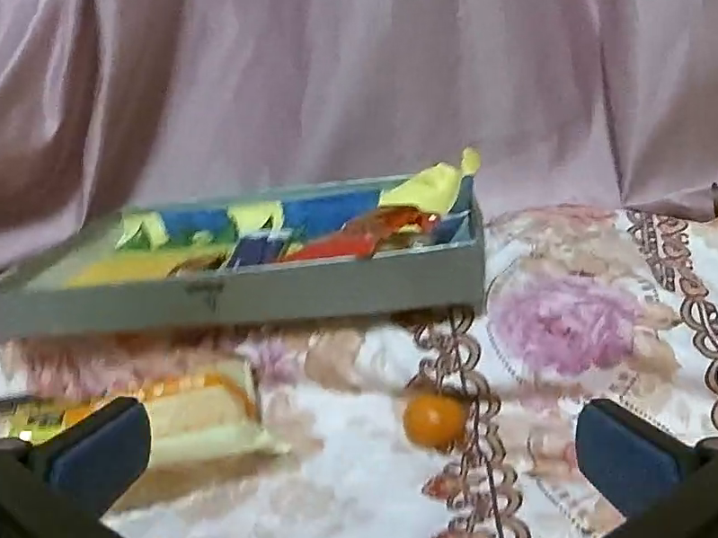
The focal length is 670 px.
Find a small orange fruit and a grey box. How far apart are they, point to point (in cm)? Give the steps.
Small orange fruit: at (432, 416), depth ≈ 37.5 cm
Grey box: at (28, 303), depth ≈ 41.8 cm
Offset in the image plane ≈ 27.8 cm
Depth offset = 41.8 - 37.5 = 4.3 cm
Distance = √(offset in the image plane² + depth offset²) = √(27.8² + 4.3²) = 28.1 cm
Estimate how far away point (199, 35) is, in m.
0.746
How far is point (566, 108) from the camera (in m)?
0.751
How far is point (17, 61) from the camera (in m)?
0.591
